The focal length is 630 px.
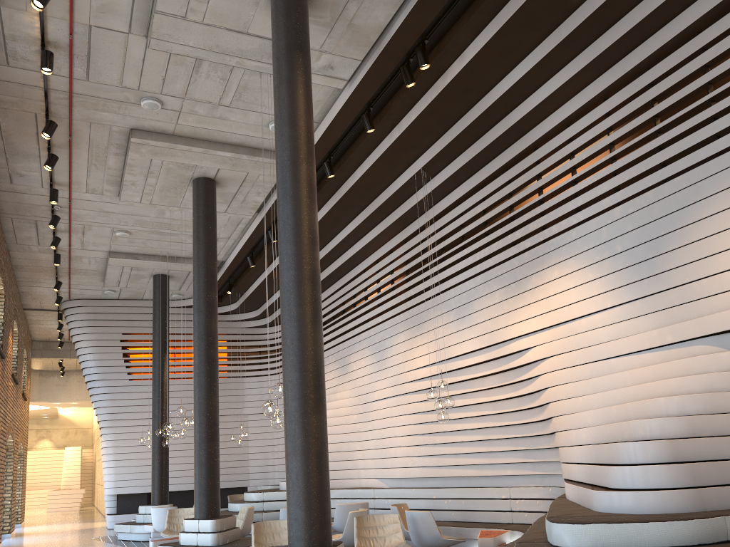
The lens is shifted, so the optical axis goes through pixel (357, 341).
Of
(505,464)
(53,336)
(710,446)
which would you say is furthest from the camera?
(53,336)

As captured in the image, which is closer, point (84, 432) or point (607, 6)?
point (607, 6)

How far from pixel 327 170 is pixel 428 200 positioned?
1670 mm

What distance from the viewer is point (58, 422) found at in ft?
115

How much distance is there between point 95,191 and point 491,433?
25.1 ft

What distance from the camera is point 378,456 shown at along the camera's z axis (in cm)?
1171

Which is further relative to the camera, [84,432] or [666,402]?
[84,432]

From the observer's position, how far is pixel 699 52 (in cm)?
599

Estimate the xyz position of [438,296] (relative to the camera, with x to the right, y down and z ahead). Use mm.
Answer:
(1275, -711, 9972)

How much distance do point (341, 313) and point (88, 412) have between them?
26.7 meters

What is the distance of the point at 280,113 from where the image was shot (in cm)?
590

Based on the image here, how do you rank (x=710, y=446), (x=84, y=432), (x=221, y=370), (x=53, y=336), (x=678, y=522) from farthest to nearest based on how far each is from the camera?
(x=84, y=432)
(x=53, y=336)
(x=221, y=370)
(x=710, y=446)
(x=678, y=522)

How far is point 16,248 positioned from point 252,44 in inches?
340

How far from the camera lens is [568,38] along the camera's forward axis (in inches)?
256

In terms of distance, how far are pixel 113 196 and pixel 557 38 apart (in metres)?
7.69

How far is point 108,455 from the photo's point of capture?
17.0 m

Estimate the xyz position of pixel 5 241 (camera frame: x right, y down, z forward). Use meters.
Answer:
(-7.06, -2.01, 12.60)

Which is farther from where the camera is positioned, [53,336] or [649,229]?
[53,336]

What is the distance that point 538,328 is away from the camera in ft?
25.6

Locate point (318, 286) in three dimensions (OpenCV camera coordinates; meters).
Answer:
(-0.35, -0.49, 5.65)

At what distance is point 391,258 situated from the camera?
11.7 metres

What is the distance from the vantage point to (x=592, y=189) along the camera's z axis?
722 cm

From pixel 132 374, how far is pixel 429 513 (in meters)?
11.8
